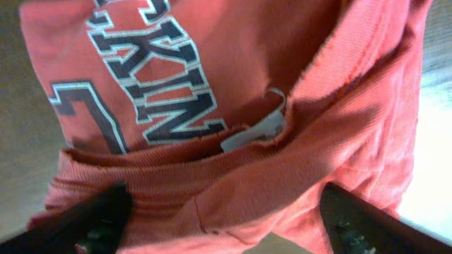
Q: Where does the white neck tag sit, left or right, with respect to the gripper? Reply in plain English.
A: The white neck tag? right.
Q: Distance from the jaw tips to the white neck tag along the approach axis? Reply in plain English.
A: About 16 millimetres.
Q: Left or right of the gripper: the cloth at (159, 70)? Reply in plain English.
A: From what I can see, left.
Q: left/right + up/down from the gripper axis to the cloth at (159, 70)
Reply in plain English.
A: It's 31 millimetres to the left and 50 millimetres up in the gripper's frame.
